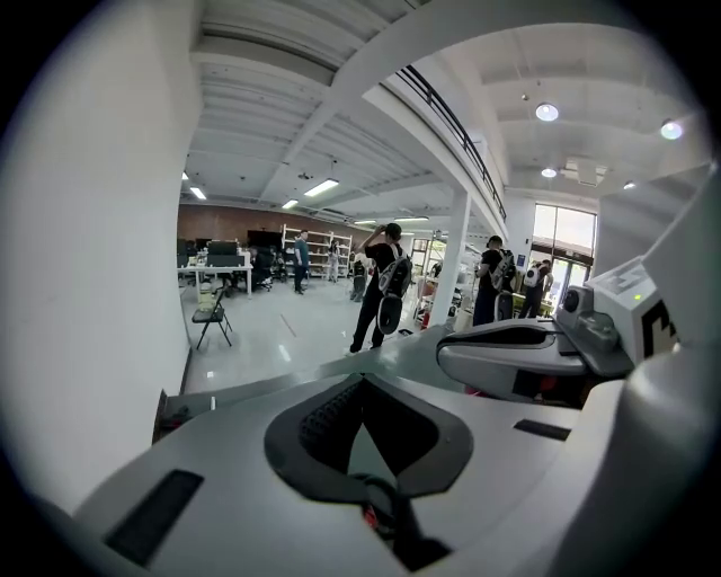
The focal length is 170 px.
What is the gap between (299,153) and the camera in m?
2.322

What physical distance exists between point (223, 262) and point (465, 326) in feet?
16.042

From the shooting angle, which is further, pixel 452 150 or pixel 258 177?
pixel 258 177

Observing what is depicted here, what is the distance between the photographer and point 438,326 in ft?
9.470

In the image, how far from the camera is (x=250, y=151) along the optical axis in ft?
6.839

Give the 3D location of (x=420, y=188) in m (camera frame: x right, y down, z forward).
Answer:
(1.323, -2.289, 3.355)

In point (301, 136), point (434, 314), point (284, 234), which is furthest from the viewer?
point (284, 234)

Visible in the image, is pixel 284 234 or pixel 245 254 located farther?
pixel 284 234

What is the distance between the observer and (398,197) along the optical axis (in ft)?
13.317

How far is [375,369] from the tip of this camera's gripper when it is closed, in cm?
164.6

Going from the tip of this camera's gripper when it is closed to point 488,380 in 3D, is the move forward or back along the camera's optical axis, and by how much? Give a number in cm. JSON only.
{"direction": "back", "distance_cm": 2.3}

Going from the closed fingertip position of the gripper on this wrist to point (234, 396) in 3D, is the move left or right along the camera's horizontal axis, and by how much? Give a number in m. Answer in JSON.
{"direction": "left", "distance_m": 0.936}

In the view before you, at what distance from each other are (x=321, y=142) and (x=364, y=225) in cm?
380.7

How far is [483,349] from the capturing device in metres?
0.098

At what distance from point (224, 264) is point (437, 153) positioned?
4247 mm

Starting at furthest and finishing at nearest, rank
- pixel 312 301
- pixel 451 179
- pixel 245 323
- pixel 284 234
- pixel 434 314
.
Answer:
1. pixel 284 234
2. pixel 312 301
3. pixel 434 314
4. pixel 245 323
5. pixel 451 179

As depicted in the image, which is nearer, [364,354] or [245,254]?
[364,354]

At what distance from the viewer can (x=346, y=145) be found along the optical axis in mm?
2090

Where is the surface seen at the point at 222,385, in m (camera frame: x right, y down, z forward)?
(-1.376, 0.941, 1.284)

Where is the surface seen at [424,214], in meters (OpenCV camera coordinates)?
(1.797, -2.197, 4.481)

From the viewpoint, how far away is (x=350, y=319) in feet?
11.336

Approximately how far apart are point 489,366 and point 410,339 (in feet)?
7.767

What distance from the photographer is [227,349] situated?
5.947 ft

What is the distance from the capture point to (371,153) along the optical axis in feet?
7.405

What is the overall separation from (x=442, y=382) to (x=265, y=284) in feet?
16.174

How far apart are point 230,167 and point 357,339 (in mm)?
4154

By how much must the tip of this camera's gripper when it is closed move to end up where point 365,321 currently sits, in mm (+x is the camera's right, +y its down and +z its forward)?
(45, 329, 2001)
